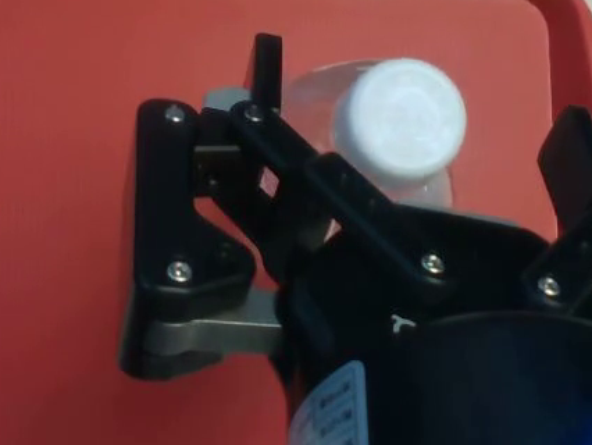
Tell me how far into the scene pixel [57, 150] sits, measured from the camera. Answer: 42.8 centimeters.
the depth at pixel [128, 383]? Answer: 42.3 centimeters.
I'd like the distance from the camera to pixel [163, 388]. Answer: 42.4 centimeters.
